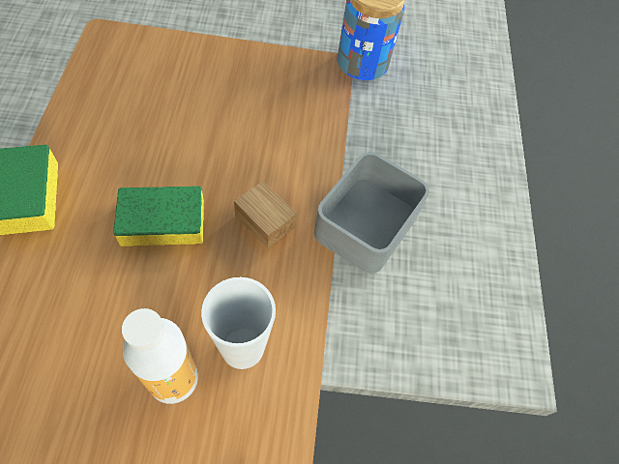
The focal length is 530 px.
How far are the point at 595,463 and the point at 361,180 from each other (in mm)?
1040

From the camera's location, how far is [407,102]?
0.759 m

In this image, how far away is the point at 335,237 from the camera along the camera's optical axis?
60.3cm

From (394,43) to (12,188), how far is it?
515mm

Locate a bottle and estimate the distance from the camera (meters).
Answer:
[159, 356], 0.425 meters

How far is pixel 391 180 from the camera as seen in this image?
0.656m

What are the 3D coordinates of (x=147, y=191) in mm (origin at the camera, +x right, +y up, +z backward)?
(-188, 47, -616)

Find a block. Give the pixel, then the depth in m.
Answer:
(265, 214), 0.613 m

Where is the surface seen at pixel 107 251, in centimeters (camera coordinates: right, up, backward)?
(-23.2, -2.3, -61.0)

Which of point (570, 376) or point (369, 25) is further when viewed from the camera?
point (570, 376)

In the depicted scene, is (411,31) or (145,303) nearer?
(145,303)

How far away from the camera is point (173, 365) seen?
442 millimetres

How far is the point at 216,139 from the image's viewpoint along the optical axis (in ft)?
2.297

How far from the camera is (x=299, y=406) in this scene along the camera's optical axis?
1.785 ft

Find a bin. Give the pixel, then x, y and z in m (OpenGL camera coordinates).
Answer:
[369,212], at (0.075, 0.025, -0.661)

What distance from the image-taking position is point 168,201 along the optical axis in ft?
2.009

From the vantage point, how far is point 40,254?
60.2 cm

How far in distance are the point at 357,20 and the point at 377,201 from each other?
9.31 inches

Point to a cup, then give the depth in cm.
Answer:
(239, 320), 55.6 cm

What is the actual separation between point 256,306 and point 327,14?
52.8 centimetres

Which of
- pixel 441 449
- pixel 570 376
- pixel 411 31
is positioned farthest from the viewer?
pixel 570 376
